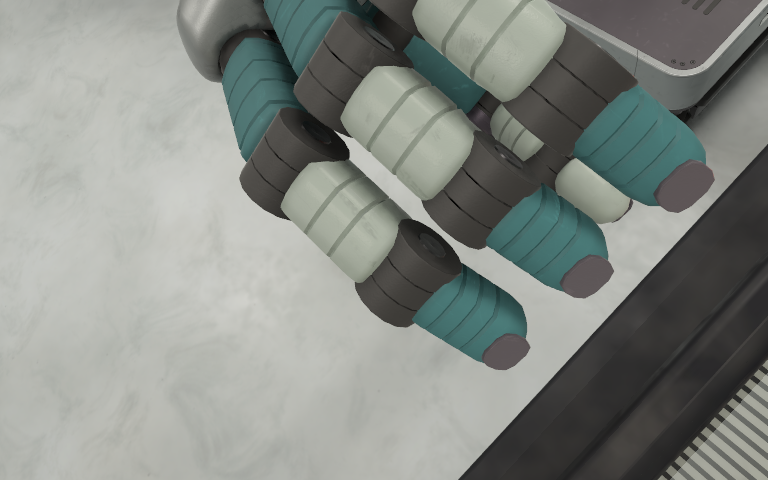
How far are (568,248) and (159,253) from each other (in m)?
1.567

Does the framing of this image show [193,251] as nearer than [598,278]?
No

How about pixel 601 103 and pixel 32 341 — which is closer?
pixel 601 103

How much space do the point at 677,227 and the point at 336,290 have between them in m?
0.780

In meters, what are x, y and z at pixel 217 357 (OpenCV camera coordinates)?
(-0.425, 0.300, 1.411)

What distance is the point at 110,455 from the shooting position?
1419 mm

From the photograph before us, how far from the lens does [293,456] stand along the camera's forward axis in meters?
1.273

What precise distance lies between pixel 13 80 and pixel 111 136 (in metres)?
0.588

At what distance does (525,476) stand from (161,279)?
1.344 metres

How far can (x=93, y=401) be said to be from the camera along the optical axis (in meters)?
1.485

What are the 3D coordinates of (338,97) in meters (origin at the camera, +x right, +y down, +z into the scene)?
(-0.014, -0.043, 0.166)

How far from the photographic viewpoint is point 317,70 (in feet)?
0.546

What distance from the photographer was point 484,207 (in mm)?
156

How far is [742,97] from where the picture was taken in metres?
1.211

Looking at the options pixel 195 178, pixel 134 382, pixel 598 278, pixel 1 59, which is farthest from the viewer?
pixel 1 59

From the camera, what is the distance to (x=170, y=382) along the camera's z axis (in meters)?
1.431

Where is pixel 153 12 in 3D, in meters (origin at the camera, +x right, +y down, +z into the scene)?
(-0.788, -0.778, 1.889)

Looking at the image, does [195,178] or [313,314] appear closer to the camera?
[313,314]

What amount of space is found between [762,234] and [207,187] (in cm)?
142.5

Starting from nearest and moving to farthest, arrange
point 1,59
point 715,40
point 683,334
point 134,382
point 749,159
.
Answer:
point 683,334 → point 715,40 → point 749,159 → point 134,382 → point 1,59

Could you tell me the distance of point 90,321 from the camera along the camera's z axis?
61.80 inches

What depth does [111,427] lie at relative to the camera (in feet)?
4.736

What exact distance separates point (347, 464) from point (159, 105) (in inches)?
48.48
